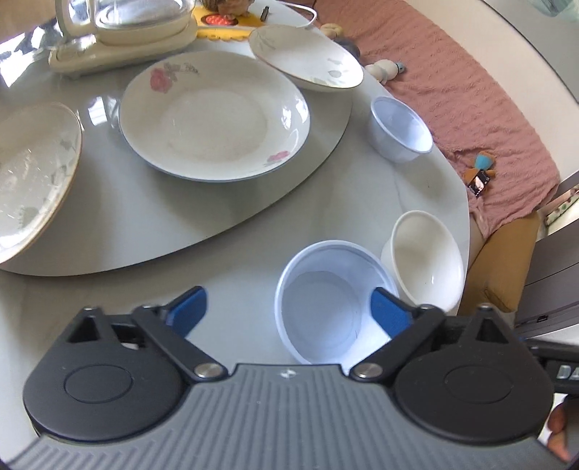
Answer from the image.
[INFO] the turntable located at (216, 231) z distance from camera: 23cm
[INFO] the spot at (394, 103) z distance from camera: 40cm
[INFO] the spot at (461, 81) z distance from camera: 104cm
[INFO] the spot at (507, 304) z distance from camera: 64cm
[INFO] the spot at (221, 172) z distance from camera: 22cm
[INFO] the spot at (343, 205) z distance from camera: 31cm
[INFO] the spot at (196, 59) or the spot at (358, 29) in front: The spot at (196, 59)
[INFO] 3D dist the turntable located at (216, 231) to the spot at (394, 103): 37cm
